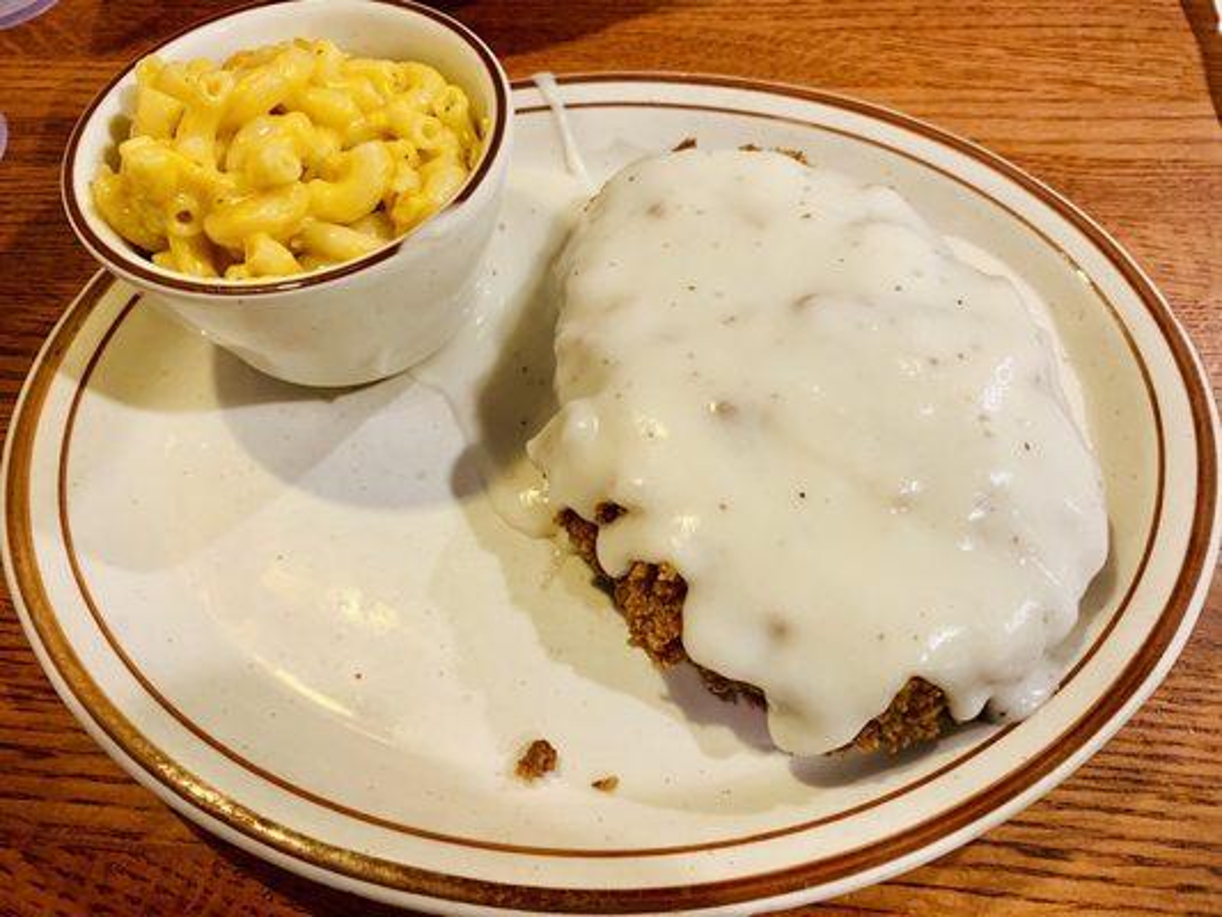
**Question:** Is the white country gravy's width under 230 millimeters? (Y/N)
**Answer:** Y

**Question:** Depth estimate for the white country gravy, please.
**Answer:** 366 millimeters

